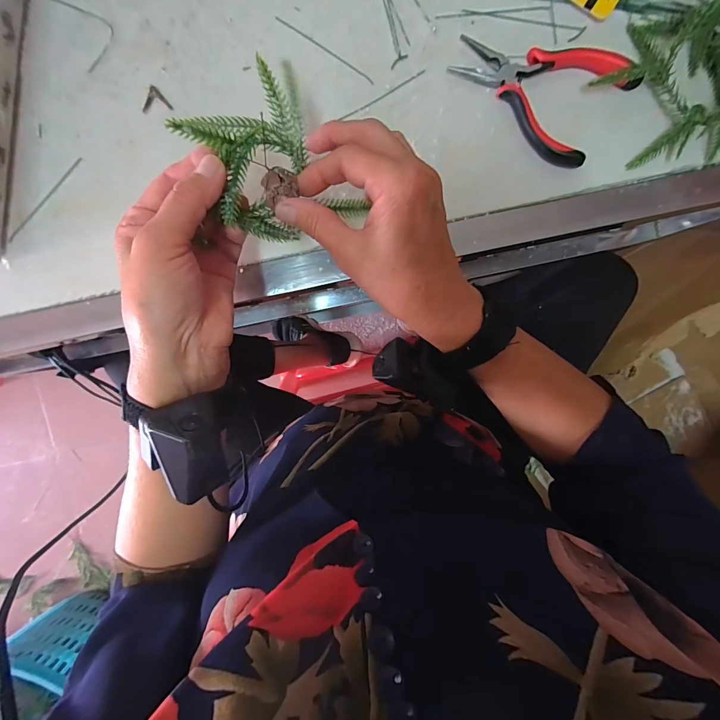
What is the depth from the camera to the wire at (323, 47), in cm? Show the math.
Edge pixels: (275, 16), (373, 81)
Real span across the view ≈ 9.3 cm
Span in pixels = sqrt((373 - 275)^2 + (81 - 16)^2) = 118 px
Focal length ≈ 350 px
Depth = focal length * real span / span in pixels = 350 * 9.3 / 118 = 27.6 cm
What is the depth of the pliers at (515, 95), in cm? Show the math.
Edge pixels: (447, 71), (631, 61)
Real span across the view ≈ 14.2 cm
Span in pixels = sqrt((631 - 447)^2 + (71 - 61)^2) = 184 px
Depth = focal length * real span / span in pixels = 350 * 14.2 / 184 = 27.0 cm
